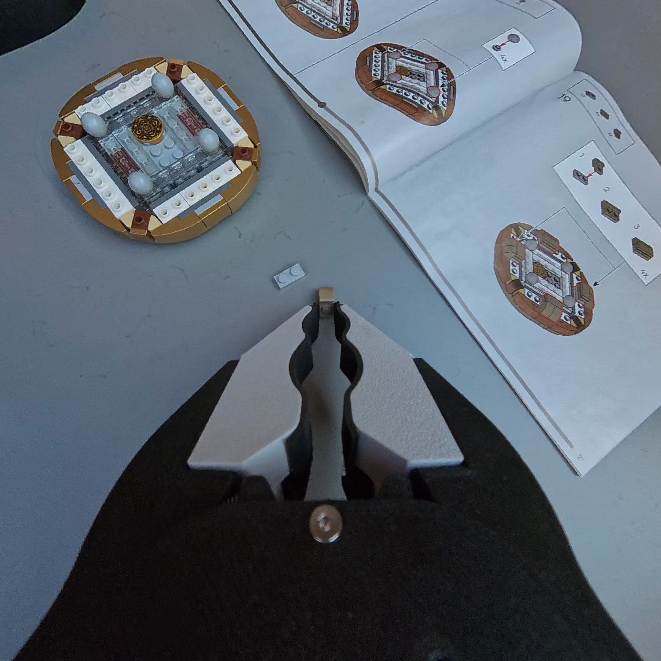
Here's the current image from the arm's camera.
What's the camera depth reading for pixel (135,72)?
It's roughly 15.1 centimetres from the lens.

Checking: how far is pixel (231,12) from my camera right now?
Pixel (231,12) sits about 18.0 centimetres away.

What depth does the camera see pixel (377,68) at?
Roughly 17.0 centimetres.

What's the z-distance of pixel (322,283) from the camera?
It's roughly 15.9 centimetres from the lens.

What's the camera's distance to pixel (660,389)?
The camera is 16.0 centimetres from pixel (660,389).

What depth would a depth sensor at the camera report for pixel (445,72)?
Somewhere near 16.5 centimetres.

